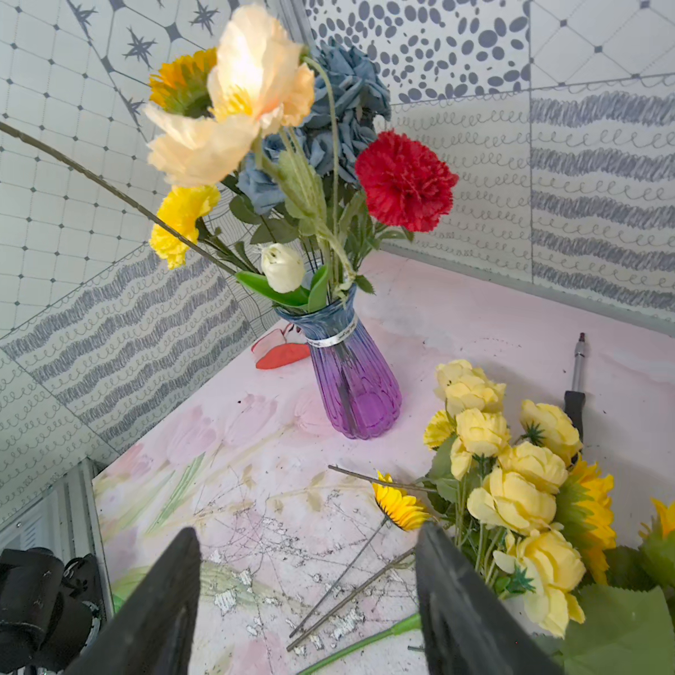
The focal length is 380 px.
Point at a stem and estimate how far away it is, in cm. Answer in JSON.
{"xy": [388, 634], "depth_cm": 35.2}
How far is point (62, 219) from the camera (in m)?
0.57
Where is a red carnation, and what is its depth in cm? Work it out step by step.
Position in the image: (406, 179)
Edges: (363, 150), (440, 216)
Size in pixels = √((440 − 363)² + (216 − 150)²) = 101 px
Actual size ≈ 6.9 cm
Depth = focal length × actual size / size in pixels = 380 × 6.9 / 101 = 26.0 cm
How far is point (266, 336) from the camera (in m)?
0.73
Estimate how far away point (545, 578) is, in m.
0.25
